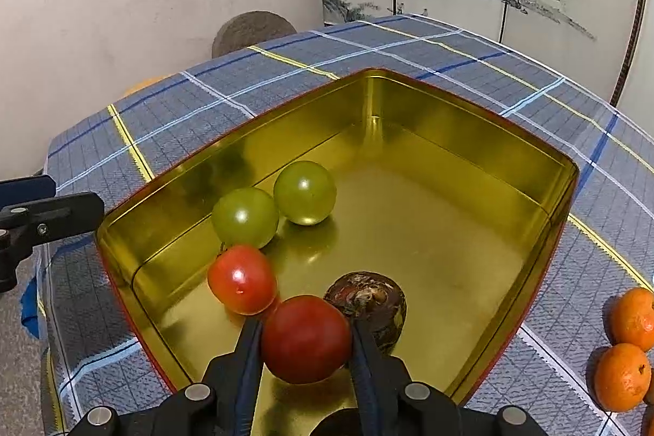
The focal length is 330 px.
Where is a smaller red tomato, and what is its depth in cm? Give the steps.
Location: (242, 279)
Opposite edges: (220, 301), (268, 260)
Apparent size = √((268 - 220)² + (301 - 260)²) = 63 px
Physical size ≈ 3.0 cm
Depth = focal length × physical size / apparent size = 330 × 3.0 / 63 = 15.7 cm
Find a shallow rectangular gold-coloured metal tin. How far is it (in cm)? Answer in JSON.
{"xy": [468, 137], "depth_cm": 21.0}
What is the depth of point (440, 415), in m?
0.07
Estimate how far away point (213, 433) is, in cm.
6.6
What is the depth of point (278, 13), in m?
1.38
